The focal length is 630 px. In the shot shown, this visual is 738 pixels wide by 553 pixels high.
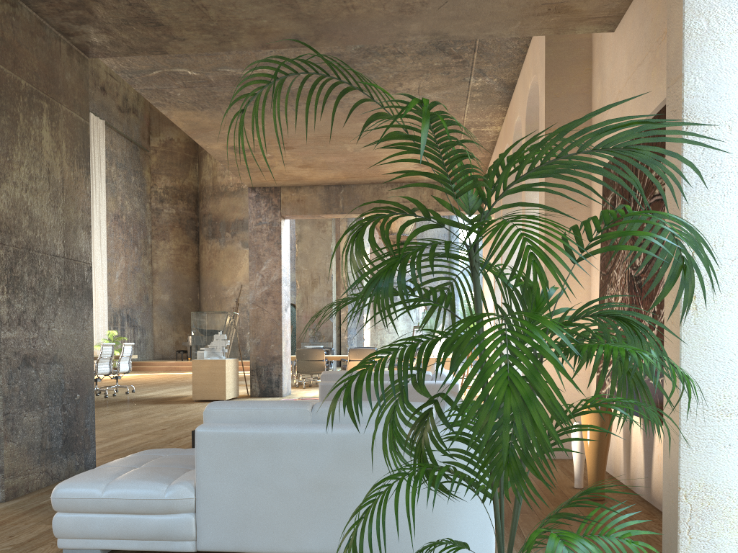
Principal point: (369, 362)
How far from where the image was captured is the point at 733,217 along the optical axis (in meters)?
2.43

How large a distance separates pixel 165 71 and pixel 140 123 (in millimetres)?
20555

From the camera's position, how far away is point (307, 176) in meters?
10.9

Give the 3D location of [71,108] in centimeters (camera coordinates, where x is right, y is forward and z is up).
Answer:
(-224, 477, 191)

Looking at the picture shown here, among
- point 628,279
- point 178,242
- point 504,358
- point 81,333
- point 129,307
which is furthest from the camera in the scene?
point 178,242

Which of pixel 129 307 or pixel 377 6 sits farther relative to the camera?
pixel 129 307

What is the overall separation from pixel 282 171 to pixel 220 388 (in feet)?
12.5

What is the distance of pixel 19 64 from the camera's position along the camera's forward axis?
4.17 meters

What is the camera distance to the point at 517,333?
4.86 ft

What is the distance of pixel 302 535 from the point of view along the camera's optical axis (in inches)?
112

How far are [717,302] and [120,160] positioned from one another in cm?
2441

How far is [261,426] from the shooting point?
9.46 feet

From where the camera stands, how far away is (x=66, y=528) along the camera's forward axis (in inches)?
116

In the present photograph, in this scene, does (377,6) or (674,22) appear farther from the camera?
(377,6)

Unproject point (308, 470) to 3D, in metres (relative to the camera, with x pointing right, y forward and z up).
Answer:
(-0.27, 2.83, -0.49)

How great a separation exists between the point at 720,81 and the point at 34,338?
4.19 meters

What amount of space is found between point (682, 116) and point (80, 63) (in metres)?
4.44

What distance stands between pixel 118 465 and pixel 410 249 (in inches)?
87.1

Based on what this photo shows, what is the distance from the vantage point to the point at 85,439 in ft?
16.3

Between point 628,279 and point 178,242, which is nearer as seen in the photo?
point 628,279

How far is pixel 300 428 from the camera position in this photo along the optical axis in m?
2.85

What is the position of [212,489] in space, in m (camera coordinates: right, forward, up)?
(-0.71, 2.88, -0.58)

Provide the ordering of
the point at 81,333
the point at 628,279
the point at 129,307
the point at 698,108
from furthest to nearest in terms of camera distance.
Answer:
the point at 129,307
the point at 81,333
the point at 628,279
the point at 698,108
